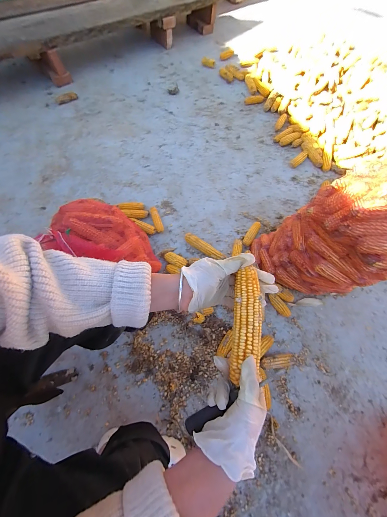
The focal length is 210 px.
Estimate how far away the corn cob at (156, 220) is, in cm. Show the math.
Edges: (152, 207), (161, 232)
True size ≈ 12.3 cm
Size in pixels = √((161 - 152)² + (232 - 207)²) = 27 px
Depth = focal length · true size / size in pixels = 210 · 12.3 / 27 = 95.7 cm
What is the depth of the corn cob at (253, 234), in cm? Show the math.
Edges: (258, 221), (244, 245)
True size ≈ 13.1 cm
Size in pixels = √((258 - 244)² + (245 - 221)²) = 28 px
Depth = focal length · true size / size in pixels = 210 · 13.1 / 28 = 98.2 cm
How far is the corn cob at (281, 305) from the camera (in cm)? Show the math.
Edges: (270, 294), (288, 317)
True size ≈ 12.0 cm
Size in pixels = √((288 - 270)² + (317 - 294)²) = 29 px
Depth = focal length · true size / size in pixels = 210 · 12.0 / 29 = 86.9 cm
